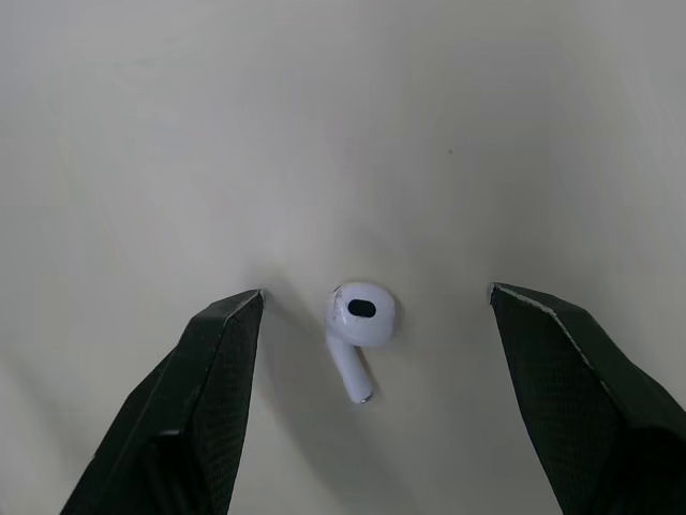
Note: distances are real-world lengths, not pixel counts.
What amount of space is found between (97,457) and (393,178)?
0.253ft

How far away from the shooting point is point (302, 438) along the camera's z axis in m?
0.11

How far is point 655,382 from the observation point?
0.06 meters

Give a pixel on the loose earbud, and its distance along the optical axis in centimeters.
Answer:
(359, 327), 9.9 centimeters

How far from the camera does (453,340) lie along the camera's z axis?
0.344 ft

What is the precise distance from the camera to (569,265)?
0.10 metres

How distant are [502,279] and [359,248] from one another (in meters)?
0.04

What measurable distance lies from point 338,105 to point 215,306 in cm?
5.2

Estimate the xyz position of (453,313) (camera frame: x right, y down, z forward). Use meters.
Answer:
(0.027, 0.013, 0.104)

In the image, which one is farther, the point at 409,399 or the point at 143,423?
the point at 409,399

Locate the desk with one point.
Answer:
(162, 129)

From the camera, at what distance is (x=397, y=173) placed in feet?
0.32

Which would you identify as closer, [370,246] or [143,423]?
[143,423]

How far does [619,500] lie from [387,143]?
0.08 metres

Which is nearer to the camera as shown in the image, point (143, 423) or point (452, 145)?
point (143, 423)

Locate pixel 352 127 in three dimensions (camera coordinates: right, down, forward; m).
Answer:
(0.002, -0.030, 0.097)

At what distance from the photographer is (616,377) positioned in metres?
0.06

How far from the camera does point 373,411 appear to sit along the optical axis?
109 millimetres

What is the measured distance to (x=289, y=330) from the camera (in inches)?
4.20
